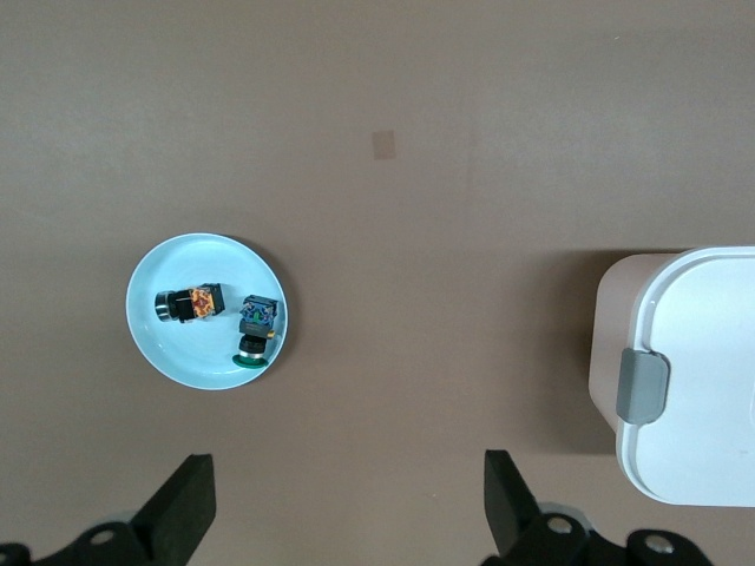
Tell me if the light blue plate at pixel x=192, y=353 is wider than 250mm. (Y/N) Answer: N
how far away is the light blue plate at pixel x=192, y=353 from the camera in this shot
(Unit: millimetres) Answer in a sentence. Answer: The range from the camera to the light blue plate at pixel x=192, y=353 is 545mm.
